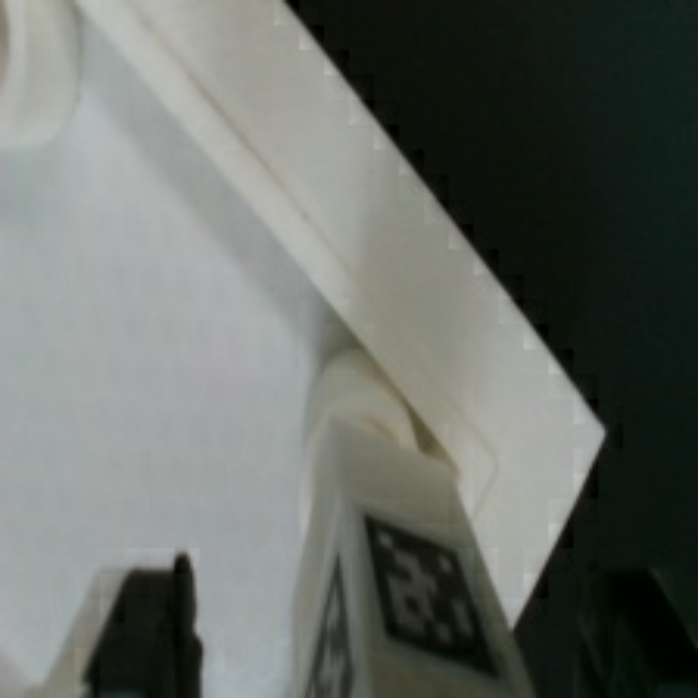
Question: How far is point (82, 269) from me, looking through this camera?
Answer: About 14.4 cm from the camera.

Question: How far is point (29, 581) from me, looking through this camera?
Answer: About 15.6 cm from the camera.

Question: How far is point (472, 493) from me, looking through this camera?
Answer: About 12.9 cm from the camera.

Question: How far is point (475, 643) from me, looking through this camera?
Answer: About 8.2 cm from the camera.

